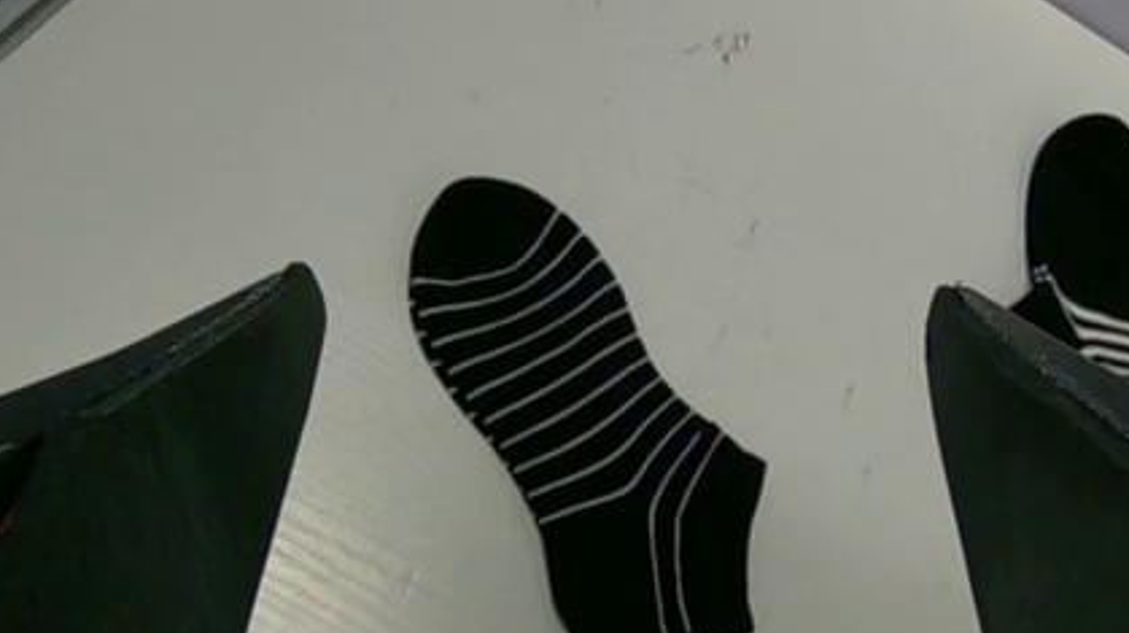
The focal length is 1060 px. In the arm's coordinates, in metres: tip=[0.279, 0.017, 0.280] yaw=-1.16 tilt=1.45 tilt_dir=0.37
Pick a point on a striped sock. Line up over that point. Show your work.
Striped sock: at (575, 456)
Going straight down, the gripper lands at: (361, 610)
Gap right in the picture ~ 0.072 m
Gap up in the picture ~ 0.062 m
Picture right, in the arm's axes = (cos(yaw), sin(yaw)) = (cos(-1.16), sin(-1.16)) = (0.399, -0.917)
Picture up, in the arm's axes = (-sin(yaw), cos(yaw)) = (0.917, 0.399)
Move = gap right * picture right + gap up * picture up = 0.072 * (0.399, -0.917) + 0.062 * (0.917, 0.399) = (0.086, -0.041) m
Goal = tip + move = (0.279, 0.017) + (0.086, -0.041) = (0.365, -0.024) m
Length of the move = sqrt(0.086**2 + (-0.041)**2) = 0.095 m
Lined up before moving (within 0.02 m)? 0.095 >= 0.02, so no
